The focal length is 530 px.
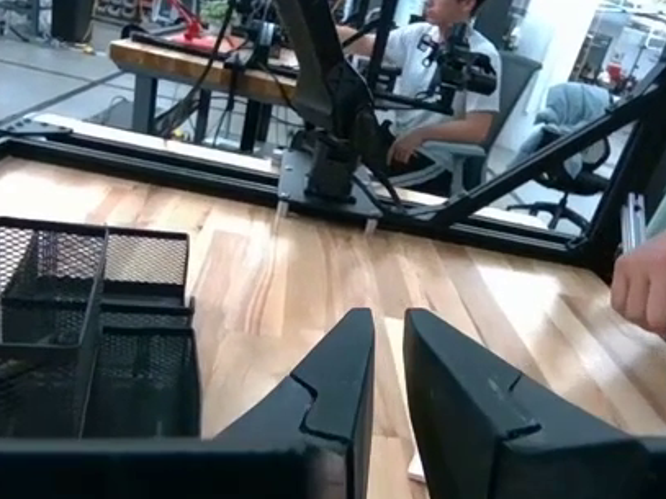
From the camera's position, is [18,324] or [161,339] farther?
[161,339]

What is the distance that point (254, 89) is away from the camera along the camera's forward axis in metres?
1.543

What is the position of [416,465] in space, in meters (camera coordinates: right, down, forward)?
(0.049, 0.127, 0.312)

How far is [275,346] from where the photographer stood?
1.293ft

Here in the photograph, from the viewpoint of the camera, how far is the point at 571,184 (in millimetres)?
3422

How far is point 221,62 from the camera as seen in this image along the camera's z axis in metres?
1.553

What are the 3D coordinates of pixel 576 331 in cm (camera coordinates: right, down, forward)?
(24.3, 8.1, 52.0)

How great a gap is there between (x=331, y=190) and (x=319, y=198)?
17 mm

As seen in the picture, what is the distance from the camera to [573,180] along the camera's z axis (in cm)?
341.0

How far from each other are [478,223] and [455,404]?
64.1 cm

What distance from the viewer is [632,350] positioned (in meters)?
0.510

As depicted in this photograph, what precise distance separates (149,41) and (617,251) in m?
1.433

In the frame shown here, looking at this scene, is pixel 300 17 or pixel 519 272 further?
pixel 519 272

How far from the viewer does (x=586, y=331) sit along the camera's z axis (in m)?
0.525

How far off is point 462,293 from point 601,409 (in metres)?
0.173

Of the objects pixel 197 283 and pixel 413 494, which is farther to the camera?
pixel 197 283

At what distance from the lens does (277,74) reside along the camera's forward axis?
158.4 centimetres
